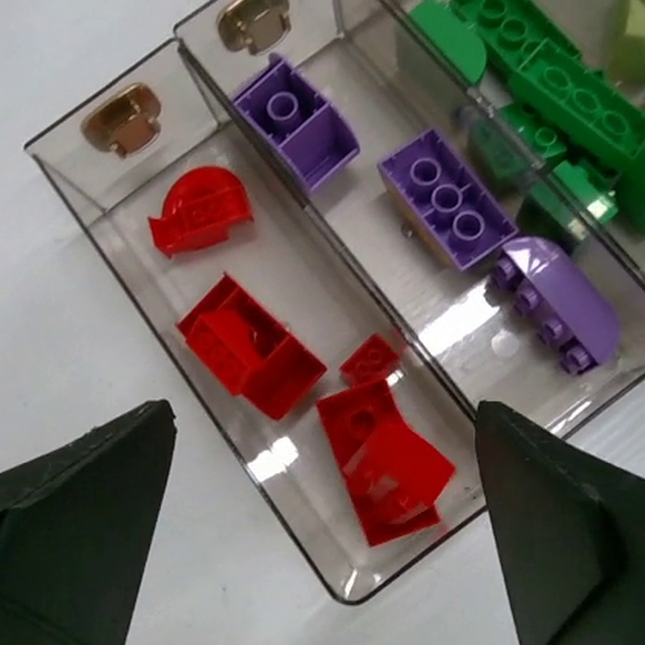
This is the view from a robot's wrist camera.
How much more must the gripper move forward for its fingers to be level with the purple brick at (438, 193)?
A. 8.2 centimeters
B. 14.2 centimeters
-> B. 14.2 centimeters
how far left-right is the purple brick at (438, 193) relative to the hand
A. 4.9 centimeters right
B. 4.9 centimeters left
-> A. 4.9 centimeters right
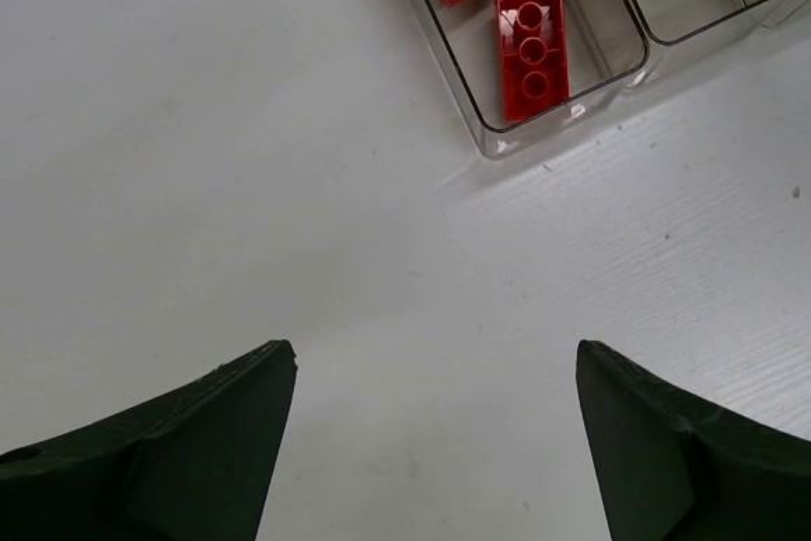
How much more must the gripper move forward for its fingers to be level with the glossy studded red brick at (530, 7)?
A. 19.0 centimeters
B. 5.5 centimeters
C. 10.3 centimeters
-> A. 19.0 centimeters
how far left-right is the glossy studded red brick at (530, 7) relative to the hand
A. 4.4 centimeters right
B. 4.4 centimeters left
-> A. 4.4 centimeters right
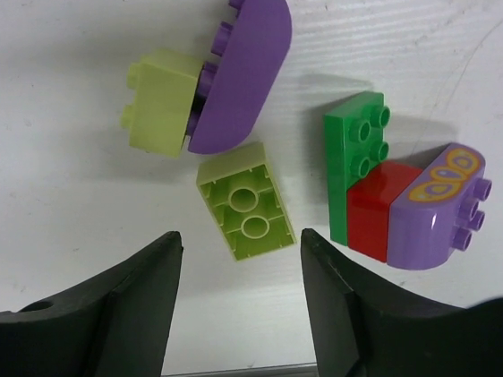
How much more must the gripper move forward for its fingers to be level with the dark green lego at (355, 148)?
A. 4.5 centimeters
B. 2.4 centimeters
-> B. 2.4 centimeters
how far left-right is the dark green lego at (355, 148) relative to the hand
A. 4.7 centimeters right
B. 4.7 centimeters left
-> A. 4.7 centimeters right
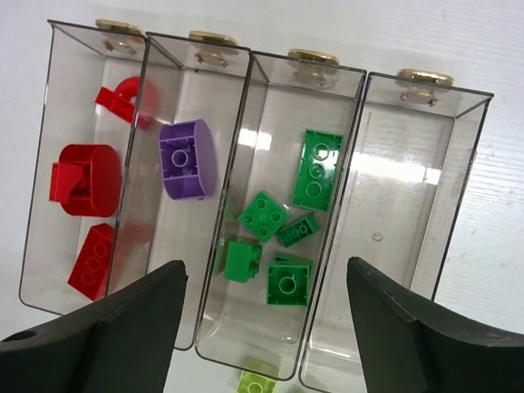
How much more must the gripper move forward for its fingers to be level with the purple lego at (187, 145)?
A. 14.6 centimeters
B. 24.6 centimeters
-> A. 14.6 centimeters
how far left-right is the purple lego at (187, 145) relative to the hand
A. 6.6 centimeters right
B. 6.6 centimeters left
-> B. 6.6 centimeters left
